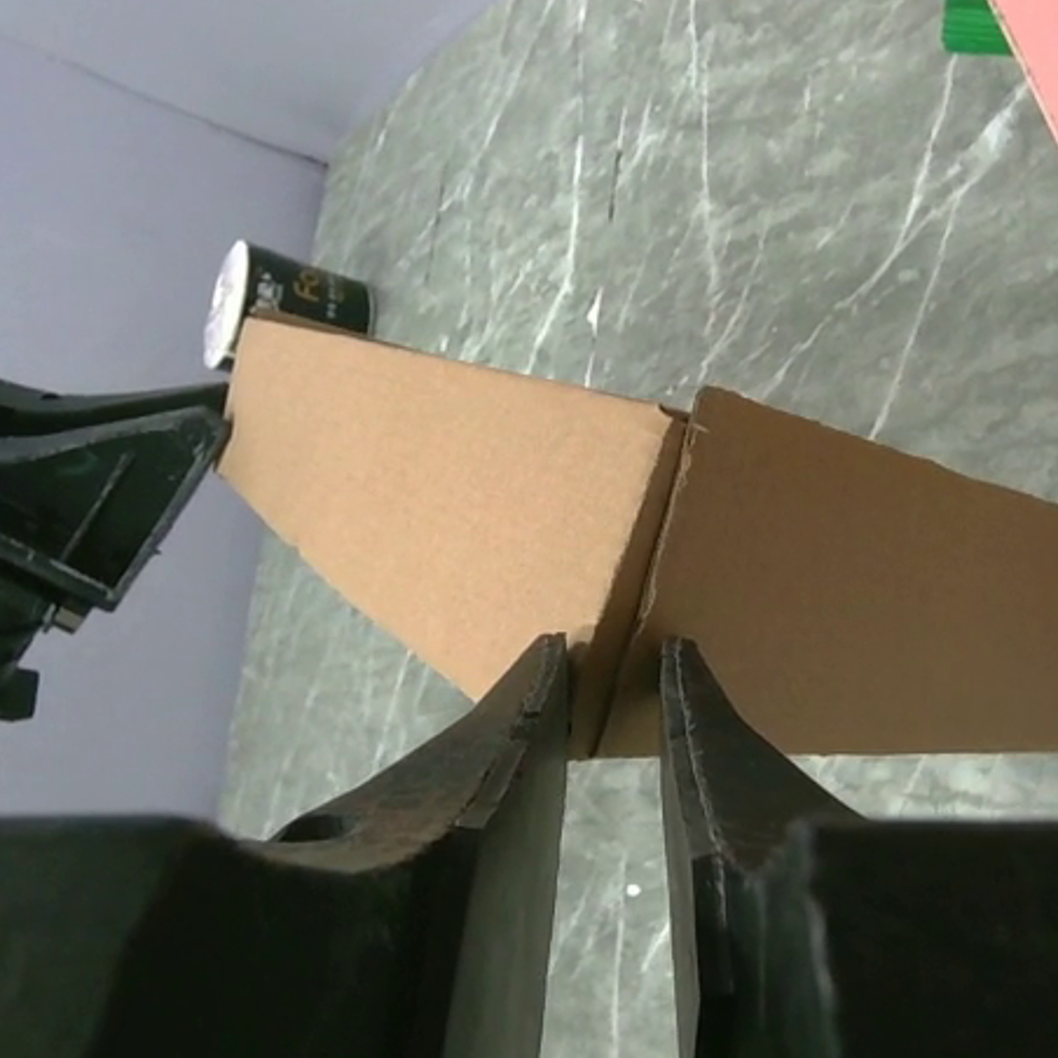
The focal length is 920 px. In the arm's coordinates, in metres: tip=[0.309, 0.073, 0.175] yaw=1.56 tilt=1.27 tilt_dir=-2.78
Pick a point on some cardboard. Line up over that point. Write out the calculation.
Cardboard: at (883, 605)
Spot straight below the gripper: (616, 657)
Error right in the image ~ 0.011 m
Error up in the image ~ 0.013 m
Image right, in the arm's axes = (cos(yaw), sin(yaw)) = (cos(1.56), sin(1.56)) = (0.011, 1.000)
Image up, in the arm's axes = (-sin(yaw), cos(yaw)) = (-1.000, 0.011)
Move = error right * image right + error up * image up = 0.011 * (0.011, 1.000) + 0.013 * (-1.000, 0.011) = (-0.013, 0.011) m
New position = tip + move = (0.309, 0.073) + (-0.013, 0.011) = (0.296, 0.084) m
Distance to move = sqrt((-0.013)**2 + 0.011**2) = 0.017 m
Lined up before moving (within 0.02 m)? 0.017 < 0.02, so yes
